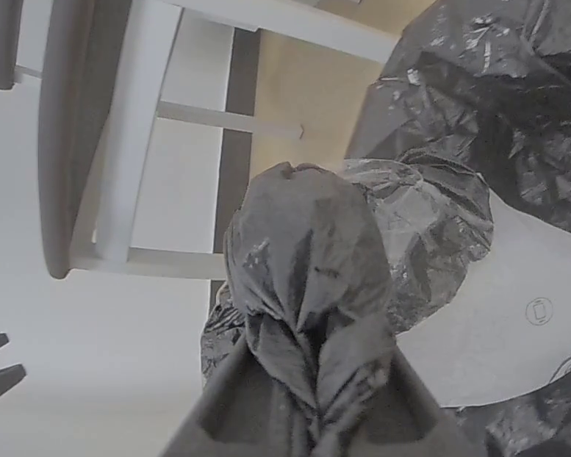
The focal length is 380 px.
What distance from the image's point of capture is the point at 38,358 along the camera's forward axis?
0.928 m

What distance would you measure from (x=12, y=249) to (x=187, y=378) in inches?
22.50

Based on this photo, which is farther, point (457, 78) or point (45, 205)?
point (45, 205)

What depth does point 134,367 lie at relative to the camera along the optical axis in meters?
1.030

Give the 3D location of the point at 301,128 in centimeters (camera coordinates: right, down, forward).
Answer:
(3.6, -21.9, 82.5)

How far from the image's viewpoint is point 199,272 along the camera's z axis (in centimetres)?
50.4

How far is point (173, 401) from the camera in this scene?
107.2 centimetres

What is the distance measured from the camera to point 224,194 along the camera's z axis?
1111mm

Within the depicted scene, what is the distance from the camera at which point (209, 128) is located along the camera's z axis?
109.0cm

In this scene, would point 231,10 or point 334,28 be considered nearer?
point 231,10

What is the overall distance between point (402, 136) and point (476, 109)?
4.0 centimetres

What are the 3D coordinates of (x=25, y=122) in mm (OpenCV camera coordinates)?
(-696, -234, 878)

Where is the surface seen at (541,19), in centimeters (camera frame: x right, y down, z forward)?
(9.7, -7.1, 10.8)

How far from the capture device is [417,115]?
0.583ft

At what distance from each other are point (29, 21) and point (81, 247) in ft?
2.825

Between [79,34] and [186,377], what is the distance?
1027 millimetres

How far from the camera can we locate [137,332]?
1029 mm

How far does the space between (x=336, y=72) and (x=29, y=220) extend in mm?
846

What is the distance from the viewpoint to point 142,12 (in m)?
0.244

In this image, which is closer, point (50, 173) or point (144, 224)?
point (50, 173)

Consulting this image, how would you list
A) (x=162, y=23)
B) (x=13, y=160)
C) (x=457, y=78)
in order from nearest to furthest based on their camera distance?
(x=457, y=78), (x=162, y=23), (x=13, y=160)

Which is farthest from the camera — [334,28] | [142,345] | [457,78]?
[142,345]

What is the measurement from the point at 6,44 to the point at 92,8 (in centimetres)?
47.5
